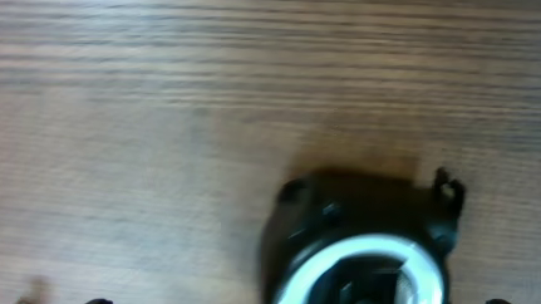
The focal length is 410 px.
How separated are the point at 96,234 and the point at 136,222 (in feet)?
0.052

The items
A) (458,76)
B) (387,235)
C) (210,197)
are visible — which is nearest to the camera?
(387,235)

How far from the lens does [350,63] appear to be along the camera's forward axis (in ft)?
0.400

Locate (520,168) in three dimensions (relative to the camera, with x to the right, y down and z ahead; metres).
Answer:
(0.082, 0.005, 0.127)

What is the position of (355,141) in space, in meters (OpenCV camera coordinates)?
(0.027, -0.003, 0.129)

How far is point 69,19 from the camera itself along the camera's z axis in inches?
4.94

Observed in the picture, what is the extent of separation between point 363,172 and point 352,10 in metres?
0.050

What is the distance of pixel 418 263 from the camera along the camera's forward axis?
0.333 ft

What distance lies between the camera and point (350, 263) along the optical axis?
10.1 centimetres

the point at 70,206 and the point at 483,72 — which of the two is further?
the point at 70,206

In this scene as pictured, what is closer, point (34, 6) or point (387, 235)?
point (387, 235)

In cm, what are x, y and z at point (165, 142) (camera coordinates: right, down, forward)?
(-3.4, -0.3, 13.5)

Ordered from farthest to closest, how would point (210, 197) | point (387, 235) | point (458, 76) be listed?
point (210, 197), point (458, 76), point (387, 235)

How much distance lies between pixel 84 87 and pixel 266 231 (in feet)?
0.244

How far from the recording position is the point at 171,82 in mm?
129

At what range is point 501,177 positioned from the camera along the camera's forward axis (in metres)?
0.128

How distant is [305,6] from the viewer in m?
0.118

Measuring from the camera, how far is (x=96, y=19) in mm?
125

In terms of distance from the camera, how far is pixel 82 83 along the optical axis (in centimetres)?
13.1

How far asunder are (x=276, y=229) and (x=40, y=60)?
8.8cm

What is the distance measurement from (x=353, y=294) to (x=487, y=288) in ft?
0.234

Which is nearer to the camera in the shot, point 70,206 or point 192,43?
point 192,43

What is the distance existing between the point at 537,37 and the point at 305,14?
68 mm
